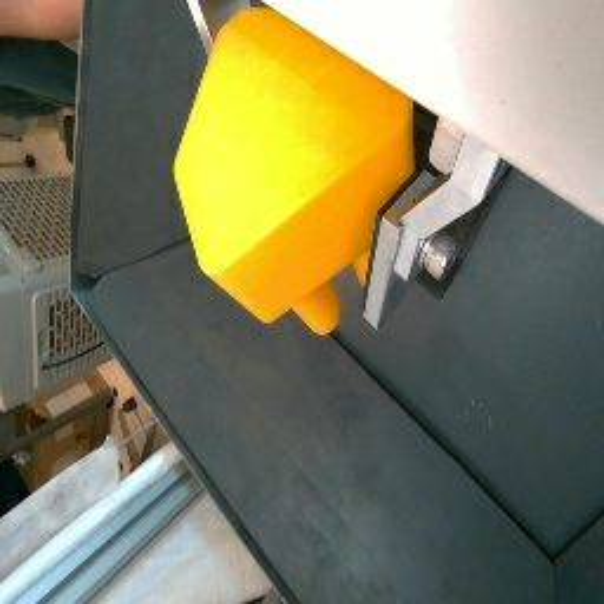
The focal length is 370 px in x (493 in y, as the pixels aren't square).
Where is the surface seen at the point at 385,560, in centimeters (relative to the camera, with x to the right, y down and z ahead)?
(9.8, 21.0, 39.6)

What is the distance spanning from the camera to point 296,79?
10.9 cm

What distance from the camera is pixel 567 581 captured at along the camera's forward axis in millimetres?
361

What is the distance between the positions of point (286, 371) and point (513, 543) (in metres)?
0.285

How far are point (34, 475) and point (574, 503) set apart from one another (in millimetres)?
2758

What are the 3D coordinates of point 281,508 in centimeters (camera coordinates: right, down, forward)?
(-1.5, 18.0, 42.7)

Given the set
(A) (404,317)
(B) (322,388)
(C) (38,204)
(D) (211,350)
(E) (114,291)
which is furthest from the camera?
(C) (38,204)

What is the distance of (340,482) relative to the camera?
42.5cm

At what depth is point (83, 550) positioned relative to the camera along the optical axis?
0.406 metres

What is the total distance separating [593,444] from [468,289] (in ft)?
0.508

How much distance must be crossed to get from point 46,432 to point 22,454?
1.196ft

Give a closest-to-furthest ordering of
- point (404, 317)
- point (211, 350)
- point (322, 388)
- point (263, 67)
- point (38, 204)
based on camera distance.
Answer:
point (263, 67)
point (404, 317)
point (322, 388)
point (211, 350)
point (38, 204)

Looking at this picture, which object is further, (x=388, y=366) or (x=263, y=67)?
(x=388, y=366)

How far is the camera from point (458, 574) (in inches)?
15.09

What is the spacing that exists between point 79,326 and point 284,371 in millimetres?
944

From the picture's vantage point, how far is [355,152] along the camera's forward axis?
10.3 cm

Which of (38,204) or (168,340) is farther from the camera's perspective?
(38,204)

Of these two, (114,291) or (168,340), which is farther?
(114,291)

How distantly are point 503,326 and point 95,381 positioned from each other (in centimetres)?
256.6

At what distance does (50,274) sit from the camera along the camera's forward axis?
1.029 meters

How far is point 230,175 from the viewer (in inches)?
4.36

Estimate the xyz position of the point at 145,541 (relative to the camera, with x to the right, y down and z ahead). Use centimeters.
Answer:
(-18.3, 22.0, 44.6)

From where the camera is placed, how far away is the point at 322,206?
4.28 inches
